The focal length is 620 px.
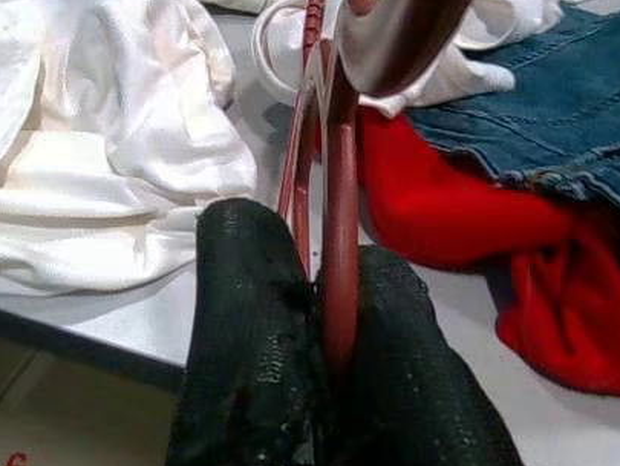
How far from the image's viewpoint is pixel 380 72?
61 mm

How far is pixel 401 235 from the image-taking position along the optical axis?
0.856ft

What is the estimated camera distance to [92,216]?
9.77 inches

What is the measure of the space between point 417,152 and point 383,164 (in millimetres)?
18

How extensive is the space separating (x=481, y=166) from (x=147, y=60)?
15.2 cm

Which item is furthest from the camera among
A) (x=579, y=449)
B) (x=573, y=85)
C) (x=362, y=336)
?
(x=573, y=85)

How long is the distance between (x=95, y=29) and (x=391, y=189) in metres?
0.15

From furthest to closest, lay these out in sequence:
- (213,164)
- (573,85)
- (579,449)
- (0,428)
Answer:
(0,428), (573,85), (213,164), (579,449)

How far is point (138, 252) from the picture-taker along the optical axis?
0.817ft

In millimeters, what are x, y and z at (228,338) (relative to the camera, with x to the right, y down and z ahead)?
(-8, 11, 64)

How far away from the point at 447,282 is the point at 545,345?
0.05 m

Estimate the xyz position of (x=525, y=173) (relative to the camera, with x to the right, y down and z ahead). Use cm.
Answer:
(8.3, -2.3, 24.6)

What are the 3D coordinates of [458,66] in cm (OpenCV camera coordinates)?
(7.5, -8.5, 31.8)

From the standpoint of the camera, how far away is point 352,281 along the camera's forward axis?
0.07 m

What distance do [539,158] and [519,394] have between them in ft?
0.33

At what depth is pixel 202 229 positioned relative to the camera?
84 millimetres

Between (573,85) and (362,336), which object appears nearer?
(362,336)

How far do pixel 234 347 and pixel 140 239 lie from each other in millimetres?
200

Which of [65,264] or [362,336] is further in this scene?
[65,264]

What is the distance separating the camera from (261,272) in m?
0.07

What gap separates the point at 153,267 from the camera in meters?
0.24

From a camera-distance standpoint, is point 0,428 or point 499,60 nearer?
point 499,60

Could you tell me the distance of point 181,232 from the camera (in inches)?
9.97
